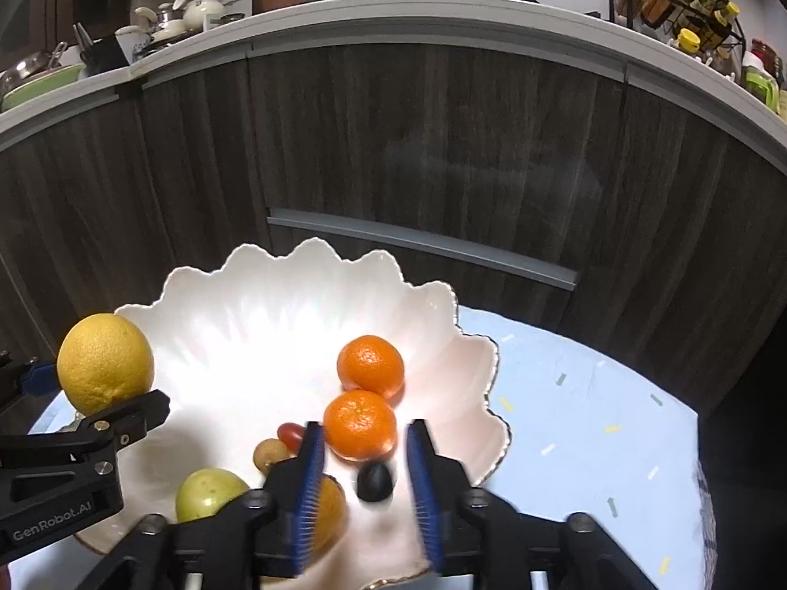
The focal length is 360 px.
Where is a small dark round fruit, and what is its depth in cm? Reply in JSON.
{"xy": [375, 481], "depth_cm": 18.8}
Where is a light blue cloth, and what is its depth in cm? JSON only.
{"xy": [590, 431], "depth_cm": 22.5}
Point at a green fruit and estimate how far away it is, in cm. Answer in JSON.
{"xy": [209, 495], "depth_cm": 15.5}
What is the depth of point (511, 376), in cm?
27.2
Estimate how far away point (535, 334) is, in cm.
30.5
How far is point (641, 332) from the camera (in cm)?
47.4
